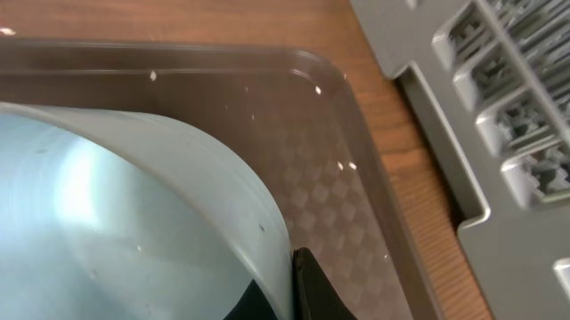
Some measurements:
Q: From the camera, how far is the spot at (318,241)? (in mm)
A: 205 mm.
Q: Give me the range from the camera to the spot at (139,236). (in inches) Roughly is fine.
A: 5 in.
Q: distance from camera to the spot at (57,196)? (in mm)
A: 106 mm.
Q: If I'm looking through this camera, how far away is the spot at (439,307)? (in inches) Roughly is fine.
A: 9 in.
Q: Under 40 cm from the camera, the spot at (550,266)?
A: Yes.
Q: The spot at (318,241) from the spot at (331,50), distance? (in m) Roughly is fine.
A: 0.19 m.
